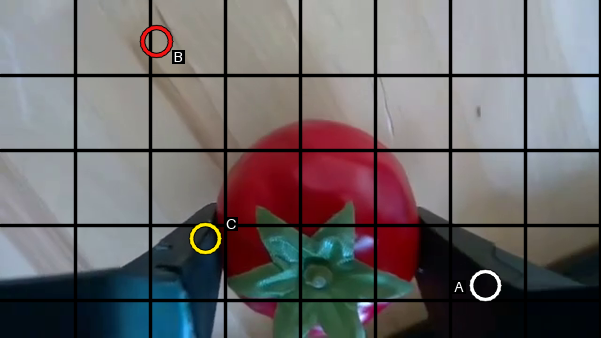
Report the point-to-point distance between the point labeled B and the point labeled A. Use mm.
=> 141
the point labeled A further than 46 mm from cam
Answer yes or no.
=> Yes.
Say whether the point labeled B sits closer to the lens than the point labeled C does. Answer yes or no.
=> No.
